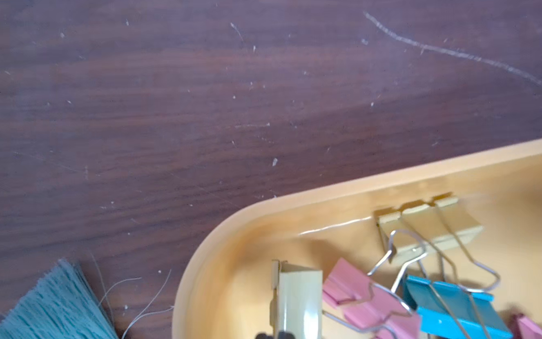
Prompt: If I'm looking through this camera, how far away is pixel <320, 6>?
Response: 20.2 centimeters

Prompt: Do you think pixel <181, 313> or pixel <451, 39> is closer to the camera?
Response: Pixel <181, 313>

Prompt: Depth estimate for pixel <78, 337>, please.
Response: 16.6 centimeters

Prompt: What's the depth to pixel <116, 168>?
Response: 18.6 centimeters

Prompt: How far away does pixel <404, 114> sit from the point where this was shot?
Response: 19.0 centimeters

